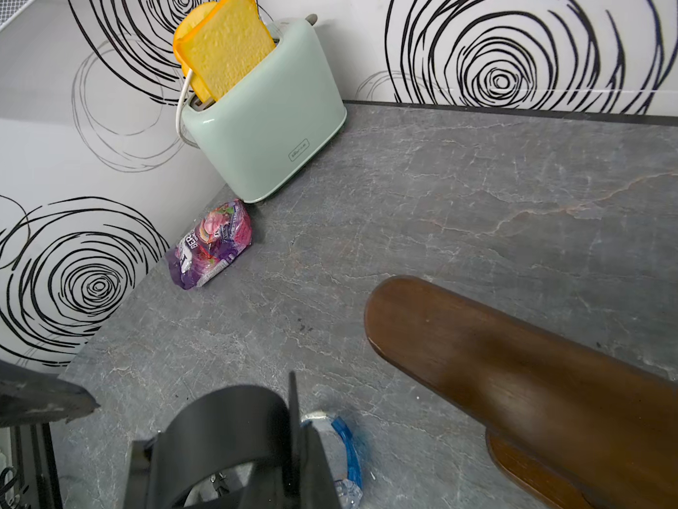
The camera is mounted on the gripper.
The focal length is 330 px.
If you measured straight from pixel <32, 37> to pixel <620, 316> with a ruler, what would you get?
around 74.0 centimetres
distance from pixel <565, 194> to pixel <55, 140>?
around 68.5 centimetres
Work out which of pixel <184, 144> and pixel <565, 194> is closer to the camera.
pixel <565, 194>
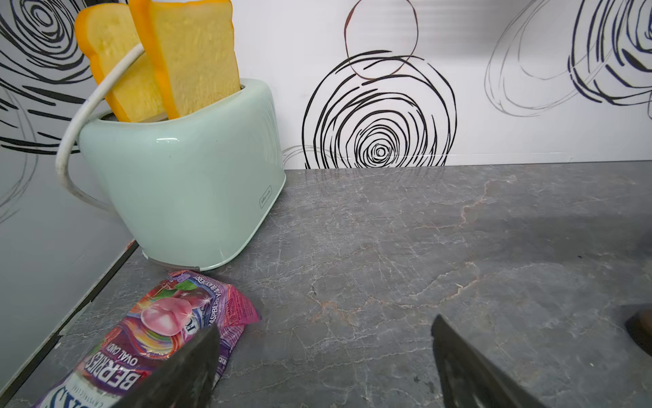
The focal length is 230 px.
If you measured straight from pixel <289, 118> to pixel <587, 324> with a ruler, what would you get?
around 47.8 centimetres
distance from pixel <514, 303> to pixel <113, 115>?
around 43.5 centimetres
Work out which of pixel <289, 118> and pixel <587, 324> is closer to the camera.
pixel <587, 324>
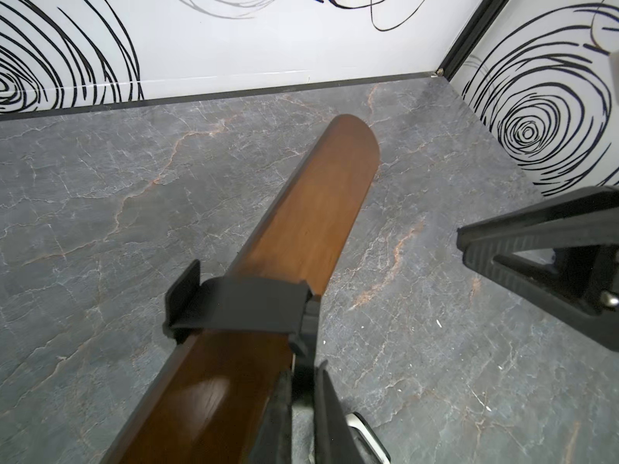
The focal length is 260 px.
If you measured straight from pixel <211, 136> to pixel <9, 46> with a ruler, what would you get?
around 21.3 centimetres
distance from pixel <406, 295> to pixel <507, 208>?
around 26.4 centimetres
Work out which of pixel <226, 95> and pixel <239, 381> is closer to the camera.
pixel <239, 381>
